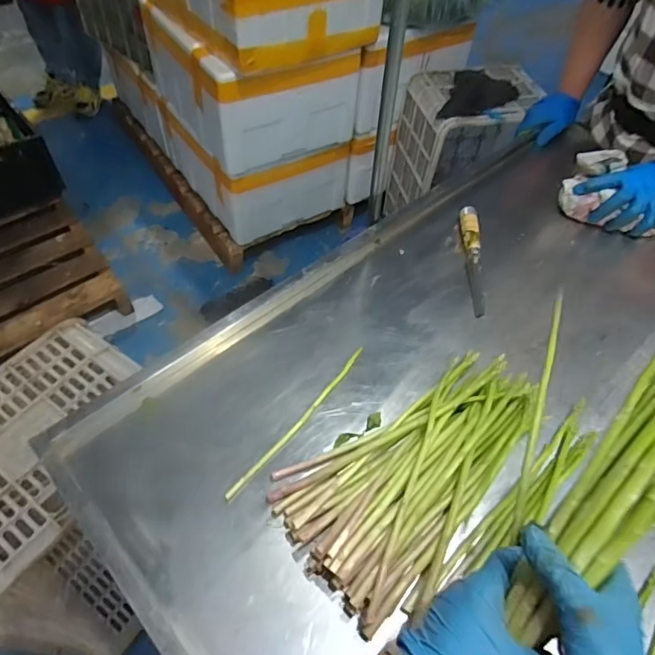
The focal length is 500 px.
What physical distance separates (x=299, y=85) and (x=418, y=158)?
0.446m

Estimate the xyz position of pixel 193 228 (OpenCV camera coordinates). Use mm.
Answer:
(-518, -381, 1920)

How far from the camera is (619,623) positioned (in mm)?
319

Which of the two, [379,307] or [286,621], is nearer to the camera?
[286,621]

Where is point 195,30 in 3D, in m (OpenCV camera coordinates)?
(-0.348, -0.783, 1.310)

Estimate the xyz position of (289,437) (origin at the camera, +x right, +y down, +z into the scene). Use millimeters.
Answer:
(-44, 127, 577)

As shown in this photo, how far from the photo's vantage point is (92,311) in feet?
5.208

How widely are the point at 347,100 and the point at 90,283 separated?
0.965 metres

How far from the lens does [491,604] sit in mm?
343

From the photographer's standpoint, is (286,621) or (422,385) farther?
(422,385)

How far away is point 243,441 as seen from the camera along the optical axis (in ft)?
1.910

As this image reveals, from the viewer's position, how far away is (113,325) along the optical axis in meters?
1.601

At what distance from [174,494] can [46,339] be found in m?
0.505

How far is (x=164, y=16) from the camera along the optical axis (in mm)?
1421

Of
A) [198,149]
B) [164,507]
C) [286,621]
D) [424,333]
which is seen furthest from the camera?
[198,149]

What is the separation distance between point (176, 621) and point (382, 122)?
2.025 ft

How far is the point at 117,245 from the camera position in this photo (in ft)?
6.023

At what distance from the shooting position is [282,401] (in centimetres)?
61.6

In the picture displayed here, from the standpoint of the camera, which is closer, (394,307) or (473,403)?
(473,403)

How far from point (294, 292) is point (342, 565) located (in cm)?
36.4

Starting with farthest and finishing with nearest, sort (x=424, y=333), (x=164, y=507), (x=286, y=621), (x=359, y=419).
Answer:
(x=424, y=333) > (x=359, y=419) > (x=164, y=507) > (x=286, y=621)

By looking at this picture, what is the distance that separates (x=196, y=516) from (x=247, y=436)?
0.104 meters

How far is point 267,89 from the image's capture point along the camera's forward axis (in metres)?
1.296
